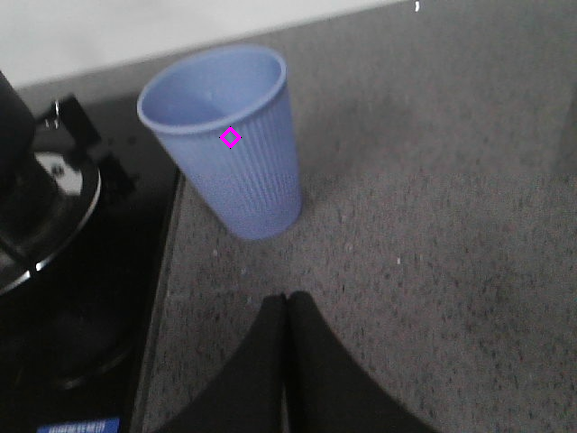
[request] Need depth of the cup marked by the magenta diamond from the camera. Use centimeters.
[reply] 21 centimeters.
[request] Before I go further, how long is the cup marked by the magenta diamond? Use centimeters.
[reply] 11 centimeters.
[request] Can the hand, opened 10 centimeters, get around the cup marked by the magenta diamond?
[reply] Yes.
